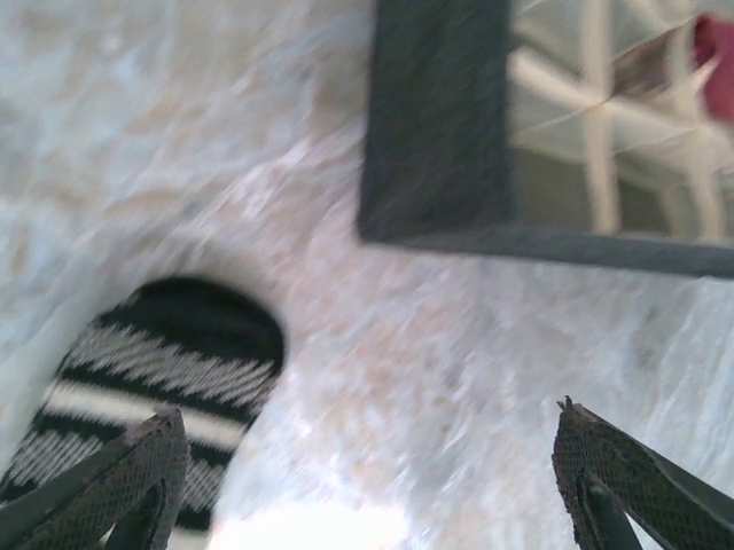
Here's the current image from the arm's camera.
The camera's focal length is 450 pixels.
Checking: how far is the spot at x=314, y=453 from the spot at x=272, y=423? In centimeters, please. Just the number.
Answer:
2.9
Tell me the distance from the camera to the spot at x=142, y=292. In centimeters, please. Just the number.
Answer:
17.9
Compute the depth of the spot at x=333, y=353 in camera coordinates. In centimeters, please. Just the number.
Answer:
23.1
